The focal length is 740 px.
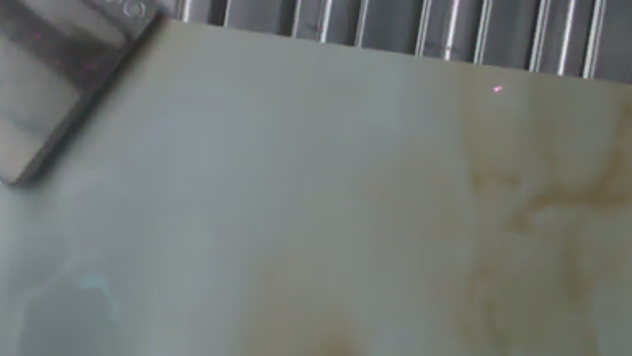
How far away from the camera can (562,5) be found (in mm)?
469

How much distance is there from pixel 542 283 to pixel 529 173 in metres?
0.072

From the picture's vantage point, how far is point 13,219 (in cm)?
39.7

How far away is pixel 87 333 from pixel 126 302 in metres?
0.026

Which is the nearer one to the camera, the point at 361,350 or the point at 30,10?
the point at 30,10

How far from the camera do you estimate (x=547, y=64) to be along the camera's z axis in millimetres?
469

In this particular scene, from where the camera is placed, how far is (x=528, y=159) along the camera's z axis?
0.466 meters

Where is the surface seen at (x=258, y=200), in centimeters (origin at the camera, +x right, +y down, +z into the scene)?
(-3.3, 1.3, 42.6)

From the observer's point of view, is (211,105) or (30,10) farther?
(211,105)

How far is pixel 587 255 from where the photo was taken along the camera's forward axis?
47.9 centimetres

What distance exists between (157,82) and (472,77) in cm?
19.0

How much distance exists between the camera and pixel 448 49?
452 millimetres

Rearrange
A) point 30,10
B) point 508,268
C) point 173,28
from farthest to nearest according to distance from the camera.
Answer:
1. point 508,268
2. point 173,28
3. point 30,10

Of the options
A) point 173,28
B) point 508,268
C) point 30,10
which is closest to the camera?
point 30,10

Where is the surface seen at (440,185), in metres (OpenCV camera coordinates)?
(0.077, 0.005, 0.453)

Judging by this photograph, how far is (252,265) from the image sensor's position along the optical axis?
0.427 m

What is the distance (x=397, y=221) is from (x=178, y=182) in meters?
0.132

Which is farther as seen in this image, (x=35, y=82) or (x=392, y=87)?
(x=392, y=87)

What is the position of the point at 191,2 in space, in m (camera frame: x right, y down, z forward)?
(-0.069, -0.098, 0.414)

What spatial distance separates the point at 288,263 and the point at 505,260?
141 millimetres

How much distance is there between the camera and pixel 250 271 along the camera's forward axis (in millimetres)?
427

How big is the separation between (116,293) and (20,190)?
74 mm

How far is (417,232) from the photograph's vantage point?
450 mm
